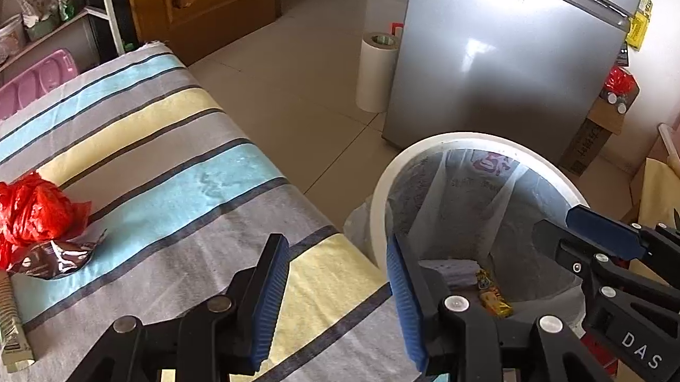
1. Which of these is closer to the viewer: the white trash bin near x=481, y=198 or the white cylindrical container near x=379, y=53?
The white trash bin
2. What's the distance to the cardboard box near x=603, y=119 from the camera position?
76.7 centimeters
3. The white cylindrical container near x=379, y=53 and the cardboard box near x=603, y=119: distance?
75.8 centimeters
